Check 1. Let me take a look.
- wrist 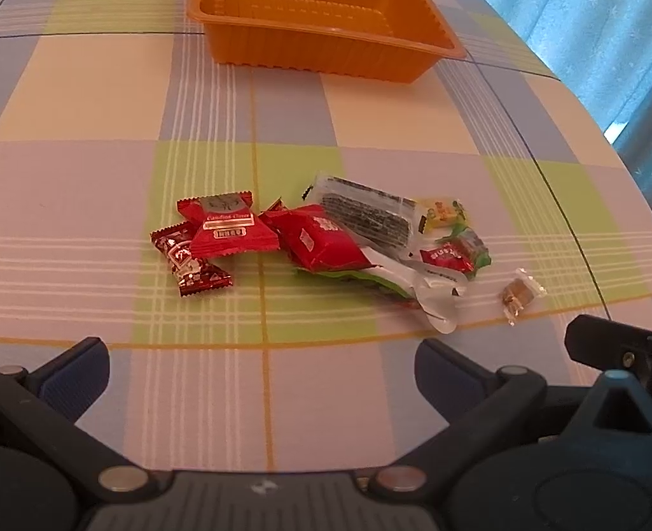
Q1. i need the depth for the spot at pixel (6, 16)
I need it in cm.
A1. 39.9 cm

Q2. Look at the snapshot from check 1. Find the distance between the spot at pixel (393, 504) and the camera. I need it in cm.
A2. 6.0 cm

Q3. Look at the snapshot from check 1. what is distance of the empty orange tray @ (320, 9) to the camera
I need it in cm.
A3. 52.1 cm

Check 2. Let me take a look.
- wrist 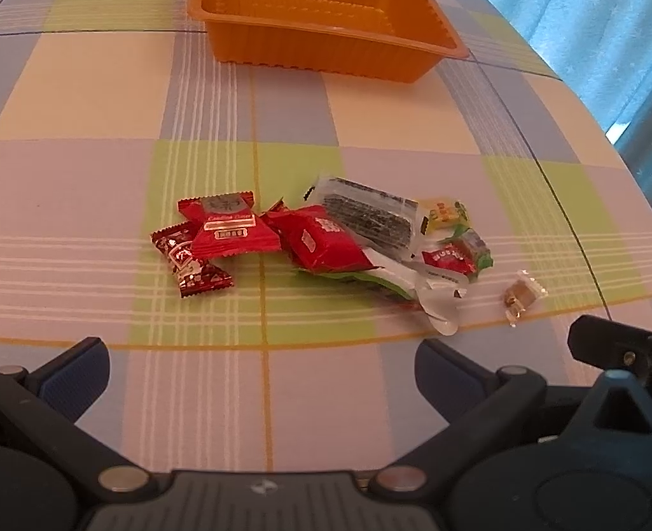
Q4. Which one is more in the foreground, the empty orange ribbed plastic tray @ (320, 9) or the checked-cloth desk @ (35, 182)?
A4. the checked-cloth desk

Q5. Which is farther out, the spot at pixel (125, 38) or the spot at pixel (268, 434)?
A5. the spot at pixel (125, 38)

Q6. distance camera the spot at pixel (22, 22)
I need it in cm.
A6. 39.2 cm

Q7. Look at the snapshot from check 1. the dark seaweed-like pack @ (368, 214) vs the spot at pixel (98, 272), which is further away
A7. the dark seaweed-like pack @ (368, 214)

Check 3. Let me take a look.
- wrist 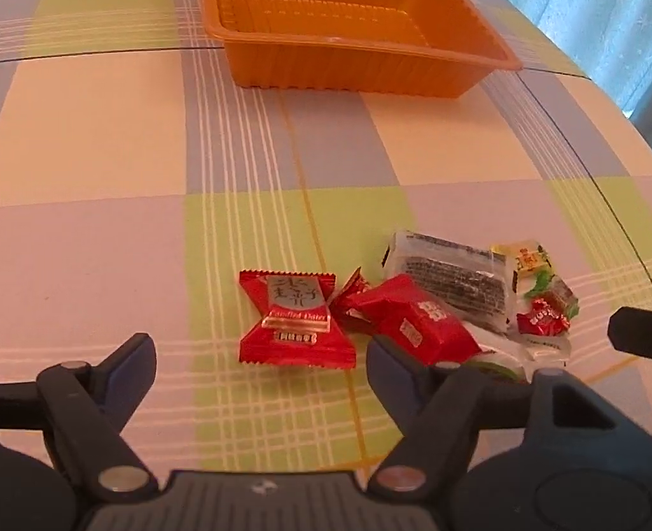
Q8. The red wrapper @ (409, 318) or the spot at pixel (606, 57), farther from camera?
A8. the spot at pixel (606, 57)

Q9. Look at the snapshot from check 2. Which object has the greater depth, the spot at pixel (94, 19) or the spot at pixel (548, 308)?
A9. the spot at pixel (94, 19)

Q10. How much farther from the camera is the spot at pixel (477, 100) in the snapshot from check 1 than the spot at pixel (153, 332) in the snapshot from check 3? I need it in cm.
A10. 26.6 cm

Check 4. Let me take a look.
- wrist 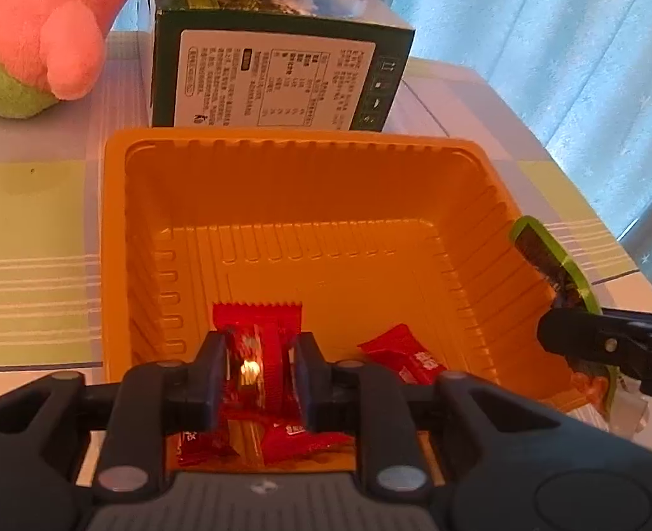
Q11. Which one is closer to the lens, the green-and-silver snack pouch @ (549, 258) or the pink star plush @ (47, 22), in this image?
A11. the green-and-silver snack pouch

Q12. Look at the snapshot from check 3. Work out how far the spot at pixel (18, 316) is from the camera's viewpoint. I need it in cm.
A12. 21.0 cm

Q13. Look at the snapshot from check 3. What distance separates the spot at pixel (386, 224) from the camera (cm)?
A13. 30.7 cm

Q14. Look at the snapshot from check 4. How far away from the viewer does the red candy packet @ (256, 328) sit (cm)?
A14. 15.0 cm

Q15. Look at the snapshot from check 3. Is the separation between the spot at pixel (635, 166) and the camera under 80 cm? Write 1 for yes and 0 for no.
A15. 1

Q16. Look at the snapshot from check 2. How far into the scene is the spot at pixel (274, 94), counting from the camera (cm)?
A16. 40.7 cm

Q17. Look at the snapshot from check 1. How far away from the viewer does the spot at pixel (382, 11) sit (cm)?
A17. 54.6 cm

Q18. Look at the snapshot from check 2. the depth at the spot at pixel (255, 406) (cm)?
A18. 25.1 cm

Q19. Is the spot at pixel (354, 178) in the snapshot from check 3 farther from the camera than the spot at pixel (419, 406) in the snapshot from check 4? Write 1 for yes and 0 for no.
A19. 1

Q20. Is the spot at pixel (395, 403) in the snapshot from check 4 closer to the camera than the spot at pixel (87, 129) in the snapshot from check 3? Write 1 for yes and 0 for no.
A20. 1

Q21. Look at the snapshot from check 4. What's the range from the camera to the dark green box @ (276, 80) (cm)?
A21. 33.5 cm

